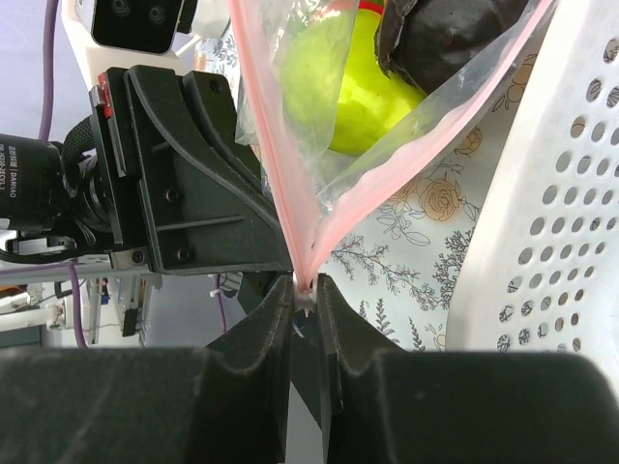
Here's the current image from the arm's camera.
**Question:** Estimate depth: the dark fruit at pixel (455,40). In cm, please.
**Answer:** It's 16.3 centimetres away.

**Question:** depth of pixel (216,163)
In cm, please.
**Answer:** Depth: 16.6 centimetres.

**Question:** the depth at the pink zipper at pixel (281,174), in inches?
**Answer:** 5.9 inches or so.

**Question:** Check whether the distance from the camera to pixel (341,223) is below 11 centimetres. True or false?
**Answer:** False

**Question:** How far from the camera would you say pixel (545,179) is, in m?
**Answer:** Around 0.126 metres.

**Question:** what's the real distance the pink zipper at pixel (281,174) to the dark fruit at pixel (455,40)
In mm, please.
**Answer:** It comes to 97 millimetres.

